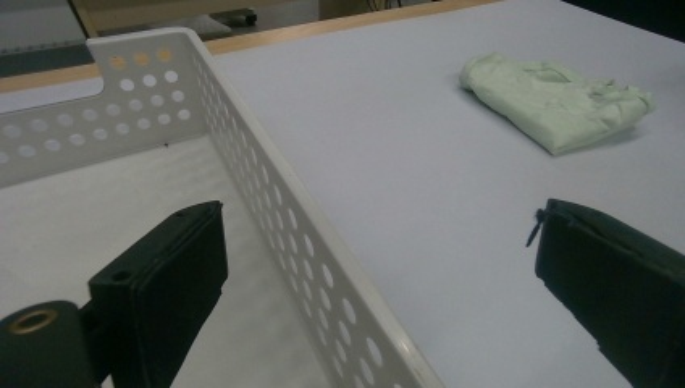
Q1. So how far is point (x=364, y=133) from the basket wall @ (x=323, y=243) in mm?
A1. 196 mm

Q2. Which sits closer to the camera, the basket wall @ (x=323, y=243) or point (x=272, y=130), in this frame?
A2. the basket wall @ (x=323, y=243)

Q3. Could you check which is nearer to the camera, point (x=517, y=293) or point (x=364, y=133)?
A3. point (x=517, y=293)

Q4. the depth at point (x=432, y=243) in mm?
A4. 221 mm

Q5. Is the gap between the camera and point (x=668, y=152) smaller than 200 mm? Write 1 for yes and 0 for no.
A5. 0

